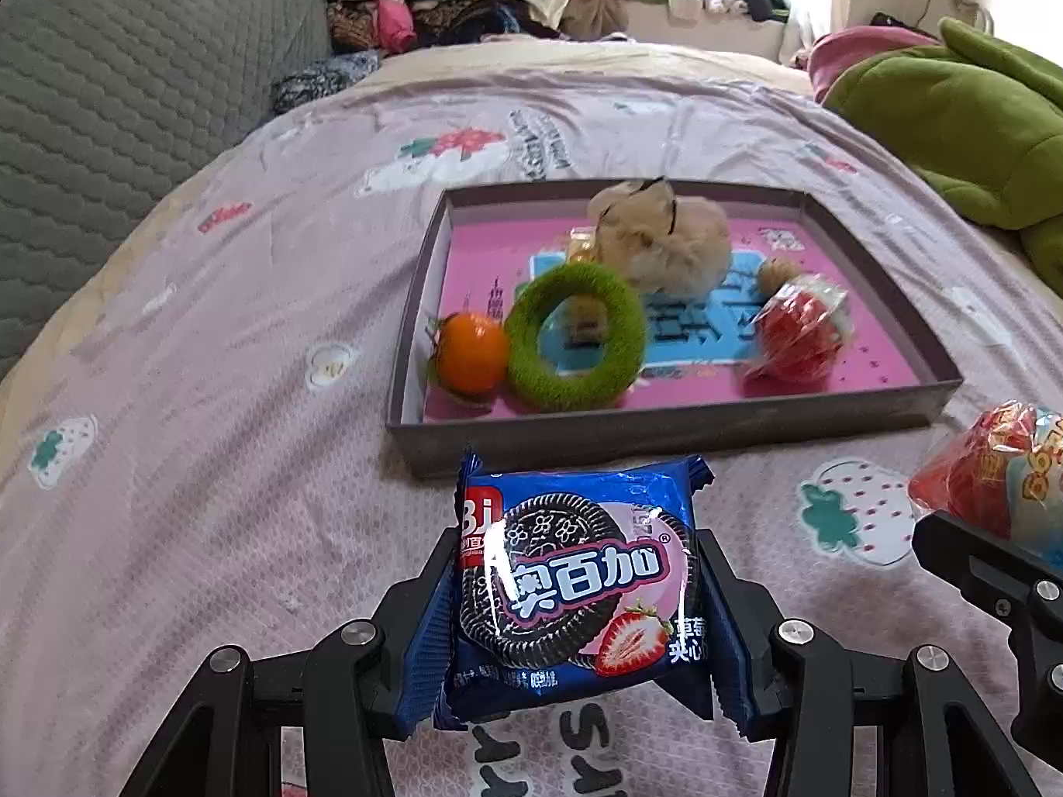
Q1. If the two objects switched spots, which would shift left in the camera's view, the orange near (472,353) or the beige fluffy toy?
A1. The beige fluffy toy.

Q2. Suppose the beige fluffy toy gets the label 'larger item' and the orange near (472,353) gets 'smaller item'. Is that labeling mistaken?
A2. No.

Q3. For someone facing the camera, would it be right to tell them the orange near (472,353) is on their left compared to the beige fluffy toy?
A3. No.

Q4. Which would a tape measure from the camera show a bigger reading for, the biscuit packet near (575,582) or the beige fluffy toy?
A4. The beige fluffy toy.

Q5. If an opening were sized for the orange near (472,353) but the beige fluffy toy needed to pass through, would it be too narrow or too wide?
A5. Too narrow.

